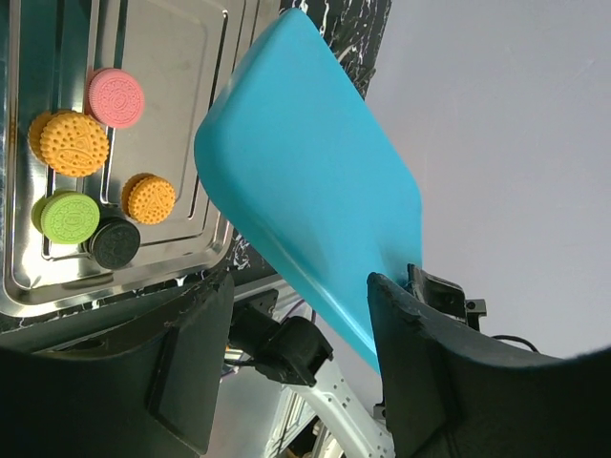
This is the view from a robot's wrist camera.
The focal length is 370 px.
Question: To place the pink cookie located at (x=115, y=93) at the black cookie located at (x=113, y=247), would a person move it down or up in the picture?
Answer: down

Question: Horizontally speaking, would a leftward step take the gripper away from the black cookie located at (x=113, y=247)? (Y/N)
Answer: N

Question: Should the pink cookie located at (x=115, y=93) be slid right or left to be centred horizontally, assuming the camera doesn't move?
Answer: right

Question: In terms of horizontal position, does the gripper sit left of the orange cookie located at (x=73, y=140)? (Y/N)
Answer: N

